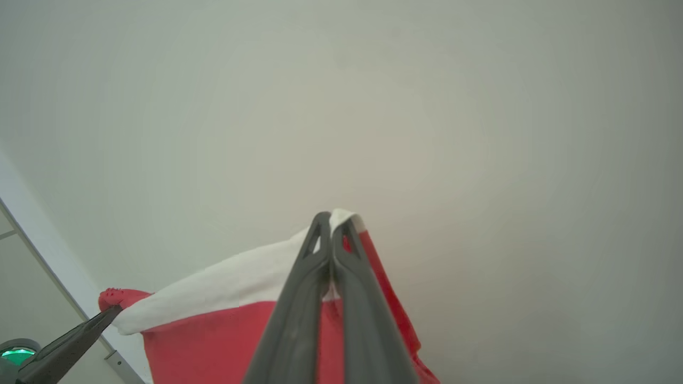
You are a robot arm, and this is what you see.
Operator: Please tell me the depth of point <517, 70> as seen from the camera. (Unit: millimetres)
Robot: about 258 mm
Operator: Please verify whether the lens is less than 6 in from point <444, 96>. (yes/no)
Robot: no
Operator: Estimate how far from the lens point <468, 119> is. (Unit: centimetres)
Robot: about 24.3 cm
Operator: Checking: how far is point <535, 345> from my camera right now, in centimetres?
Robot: about 28.9 cm
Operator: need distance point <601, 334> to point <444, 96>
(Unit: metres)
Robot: about 0.300 m
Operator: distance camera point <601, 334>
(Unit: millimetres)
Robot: about 261 mm
